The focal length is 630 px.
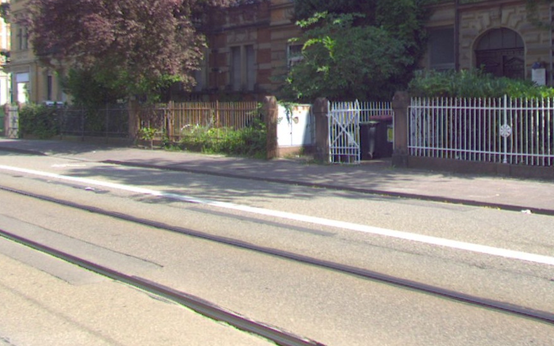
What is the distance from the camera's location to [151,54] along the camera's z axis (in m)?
21.0

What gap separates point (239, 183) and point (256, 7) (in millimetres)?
15232

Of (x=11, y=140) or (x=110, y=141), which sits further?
(x=11, y=140)

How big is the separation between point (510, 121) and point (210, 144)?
885cm

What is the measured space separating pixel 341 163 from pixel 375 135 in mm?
1529

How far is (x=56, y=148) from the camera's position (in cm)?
2255

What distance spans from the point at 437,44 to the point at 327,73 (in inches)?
198

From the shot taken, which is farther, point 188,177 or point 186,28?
point 186,28

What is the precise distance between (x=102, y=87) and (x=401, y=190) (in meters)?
17.5

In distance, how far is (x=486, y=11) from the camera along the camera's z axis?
1800cm

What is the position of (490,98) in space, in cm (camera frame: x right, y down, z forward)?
(421, -140, 1206)

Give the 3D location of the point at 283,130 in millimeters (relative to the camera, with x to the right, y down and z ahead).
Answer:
(215, -1119, 17235)

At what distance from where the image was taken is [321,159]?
15211 millimetres

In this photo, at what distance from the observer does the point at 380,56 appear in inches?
708

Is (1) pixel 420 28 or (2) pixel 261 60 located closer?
(1) pixel 420 28

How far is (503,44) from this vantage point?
1808cm

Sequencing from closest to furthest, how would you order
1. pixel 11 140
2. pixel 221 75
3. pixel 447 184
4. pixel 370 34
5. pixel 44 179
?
1. pixel 447 184
2. pixel 44 179
3. pixel 370 34
4. pixel 11 140
5. pixel 221 75

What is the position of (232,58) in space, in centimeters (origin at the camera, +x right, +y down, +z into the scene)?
(-196, -501, 2861)

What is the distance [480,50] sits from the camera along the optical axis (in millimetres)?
18563

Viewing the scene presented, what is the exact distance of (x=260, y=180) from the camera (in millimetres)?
12062

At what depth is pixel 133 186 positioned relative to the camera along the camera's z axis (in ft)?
37.5

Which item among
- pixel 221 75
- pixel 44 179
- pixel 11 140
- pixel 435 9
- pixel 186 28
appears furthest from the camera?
pixel 221 75

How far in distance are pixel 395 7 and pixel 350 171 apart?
8.07 meters
